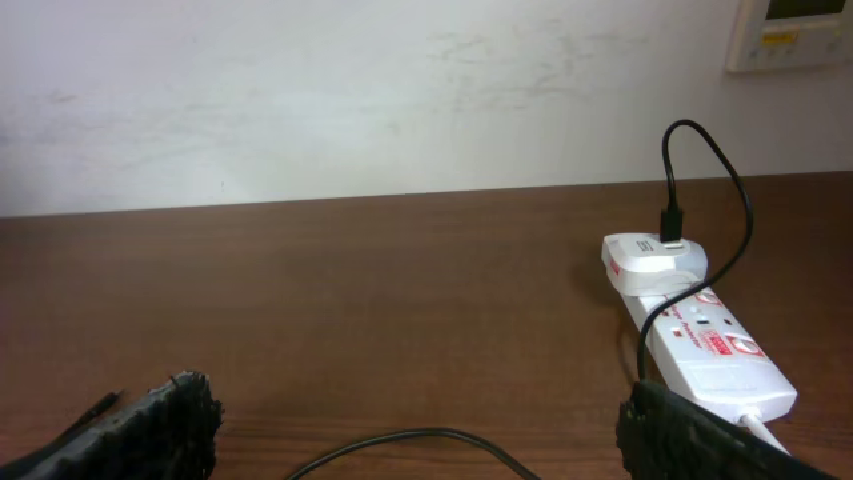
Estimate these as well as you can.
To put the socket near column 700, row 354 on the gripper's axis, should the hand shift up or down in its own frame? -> It's down in the gripper's frame.
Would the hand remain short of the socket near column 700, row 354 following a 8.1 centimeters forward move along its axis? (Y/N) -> Y
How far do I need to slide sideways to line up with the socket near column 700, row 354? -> 18.7 centimeters right or so.
